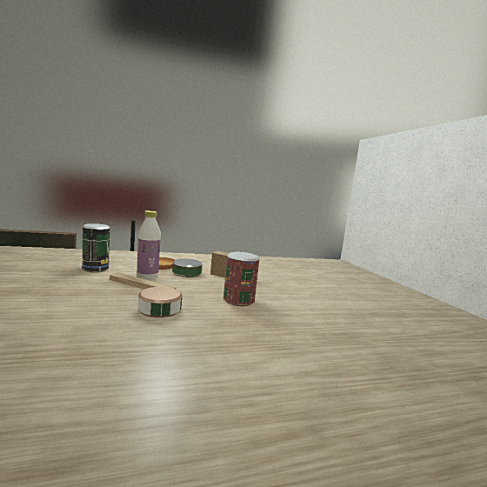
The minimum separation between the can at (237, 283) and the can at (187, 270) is 15.9 cm.
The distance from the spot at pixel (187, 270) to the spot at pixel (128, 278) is 16.2 cm.
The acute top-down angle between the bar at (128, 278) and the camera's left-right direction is 23 degrees.
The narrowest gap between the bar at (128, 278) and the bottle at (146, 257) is 2.8 cm.
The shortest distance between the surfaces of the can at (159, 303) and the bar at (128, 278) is 3.5 cm.
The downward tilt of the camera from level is 10 degrees.
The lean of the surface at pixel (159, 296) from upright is 89 degrees.
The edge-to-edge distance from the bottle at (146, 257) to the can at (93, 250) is 8.6 cm.
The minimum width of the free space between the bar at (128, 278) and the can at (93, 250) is 5.9 cm.
